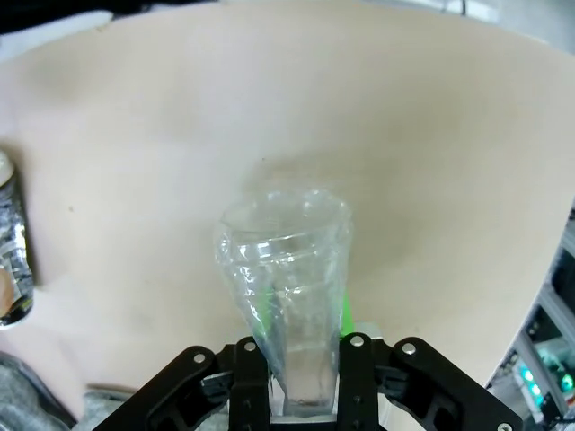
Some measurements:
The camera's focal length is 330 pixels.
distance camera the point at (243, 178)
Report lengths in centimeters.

14.8cm

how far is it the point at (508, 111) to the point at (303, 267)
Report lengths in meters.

0.125m

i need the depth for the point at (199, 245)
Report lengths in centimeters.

16.6cm

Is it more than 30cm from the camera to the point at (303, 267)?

No

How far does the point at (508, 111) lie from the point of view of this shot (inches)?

5.0in

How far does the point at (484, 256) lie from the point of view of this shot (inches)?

6.5in

